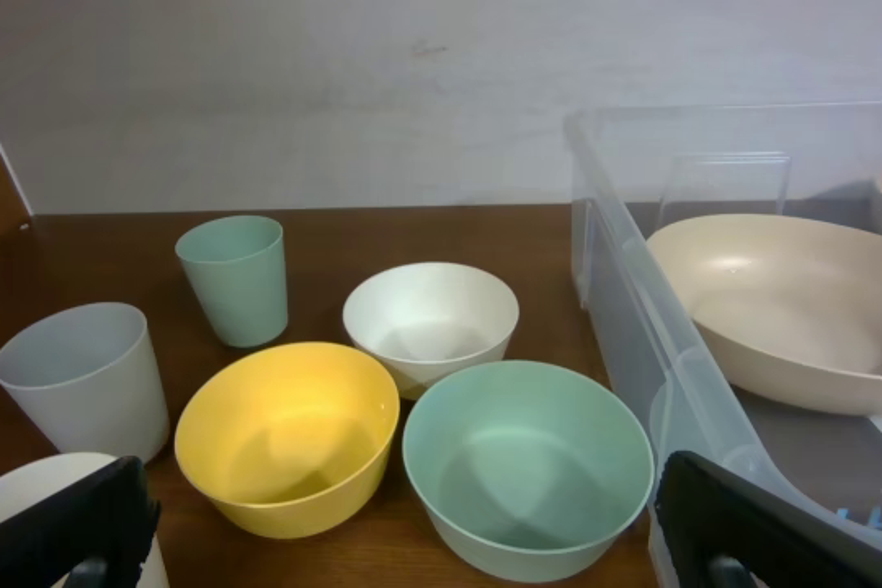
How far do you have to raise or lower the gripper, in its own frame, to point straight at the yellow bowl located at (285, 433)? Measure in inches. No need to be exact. down: 5
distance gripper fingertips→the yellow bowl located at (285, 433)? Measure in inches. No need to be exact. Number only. 9
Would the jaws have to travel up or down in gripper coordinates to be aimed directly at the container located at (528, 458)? down
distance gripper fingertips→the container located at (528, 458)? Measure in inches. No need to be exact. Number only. 9
